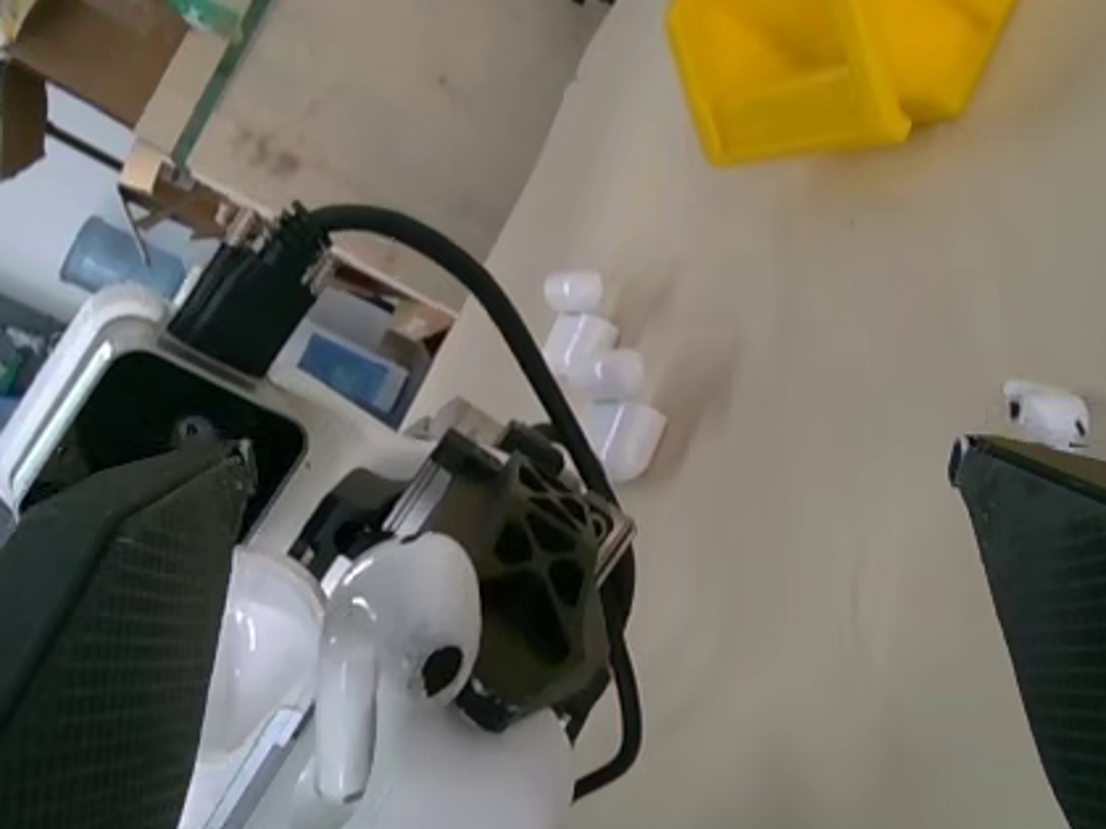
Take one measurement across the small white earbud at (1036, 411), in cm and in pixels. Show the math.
Physical size ~ 2.0 cm
Edges: (1008, 403), (1088, 427)
Apparent size = sqrt((1088 - 1008)**2 + (427 - 403)**2) = 84 px
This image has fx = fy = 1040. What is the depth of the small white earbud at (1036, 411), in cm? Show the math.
Distance from the camera = focal length * physical size / apparent size = 1040 * 2.0 / 84 = 24.8 cm
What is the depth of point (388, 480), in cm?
20.4
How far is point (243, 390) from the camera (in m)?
0.206
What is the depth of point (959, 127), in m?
0.377
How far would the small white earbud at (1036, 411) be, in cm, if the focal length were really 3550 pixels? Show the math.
Distance from the camera = focal length * physical size / apparent size = 3550 * 2.0 / 84 = 84.5 cm
